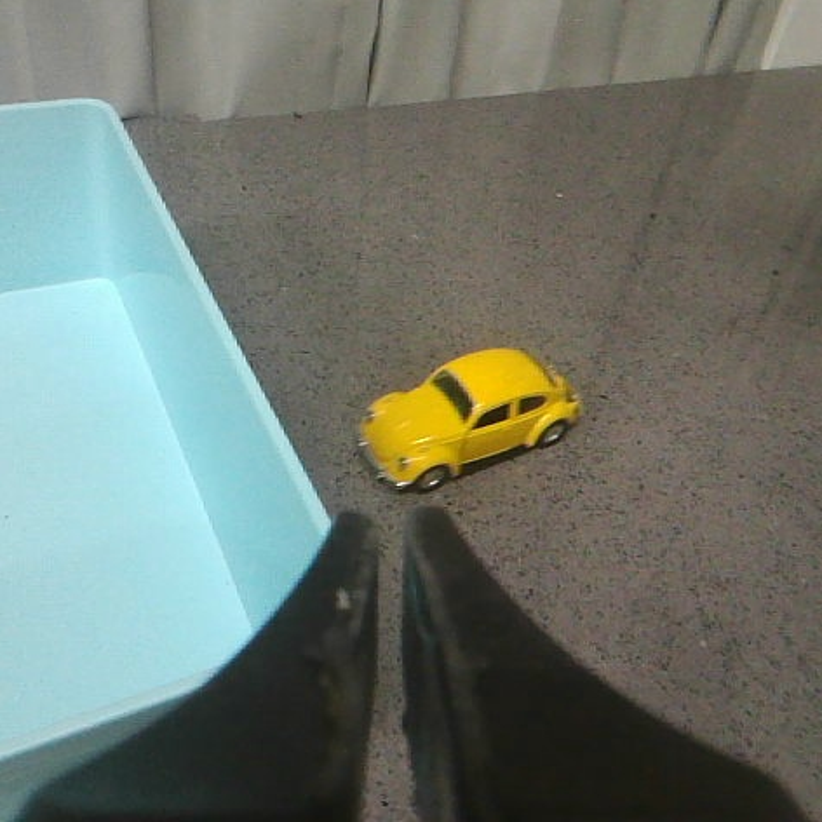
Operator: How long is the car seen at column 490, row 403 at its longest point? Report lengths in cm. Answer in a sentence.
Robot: The real-world length of the car seen at column 490, row 403 comes to approximately 10.5 cm.
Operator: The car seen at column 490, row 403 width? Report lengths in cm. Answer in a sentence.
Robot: A gripper closing on the car seen at column 490, row 403 needs an opening of about 4.7 cm.
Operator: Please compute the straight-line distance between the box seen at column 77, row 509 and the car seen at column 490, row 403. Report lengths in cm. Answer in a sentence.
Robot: As the crow flies, the box seen at column 77, row 509 to the car seen at column 490, row 403 is 18.2 cm.
